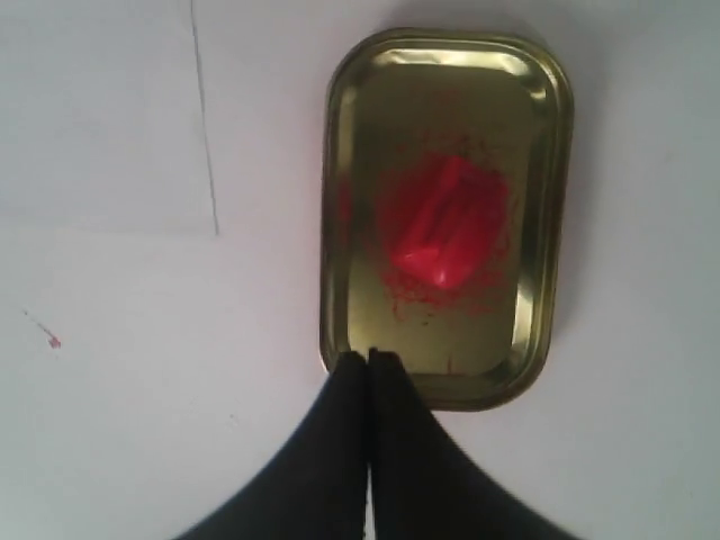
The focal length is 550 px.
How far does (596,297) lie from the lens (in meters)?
0.211

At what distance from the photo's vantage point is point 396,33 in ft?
0.627

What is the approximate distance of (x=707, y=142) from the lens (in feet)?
0.663

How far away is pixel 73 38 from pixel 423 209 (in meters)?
0.137

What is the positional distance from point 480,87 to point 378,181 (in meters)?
0.049

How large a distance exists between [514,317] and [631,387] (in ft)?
0.180

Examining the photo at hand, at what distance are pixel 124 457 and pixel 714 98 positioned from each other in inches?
10.33

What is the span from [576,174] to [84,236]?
183mm

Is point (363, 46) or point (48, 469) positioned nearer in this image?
point (363, 46)

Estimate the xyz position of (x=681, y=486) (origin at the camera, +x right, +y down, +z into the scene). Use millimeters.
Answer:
(130, 97, 225)

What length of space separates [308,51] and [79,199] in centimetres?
10.0

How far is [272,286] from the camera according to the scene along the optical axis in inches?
8.28

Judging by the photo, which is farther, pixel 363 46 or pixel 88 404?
pixel 88 404

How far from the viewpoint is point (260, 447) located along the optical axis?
8.80 inches

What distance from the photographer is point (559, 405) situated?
218 millimetres

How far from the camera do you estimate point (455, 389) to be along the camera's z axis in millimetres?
214

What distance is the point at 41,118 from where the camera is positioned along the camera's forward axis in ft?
0.660

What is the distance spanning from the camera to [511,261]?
8.14 inches

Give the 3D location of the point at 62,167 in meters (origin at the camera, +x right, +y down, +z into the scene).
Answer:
(-0.108, -0.028, 0.204)

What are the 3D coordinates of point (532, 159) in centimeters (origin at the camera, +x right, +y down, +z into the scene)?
(6.3, -3.1, 19.9)
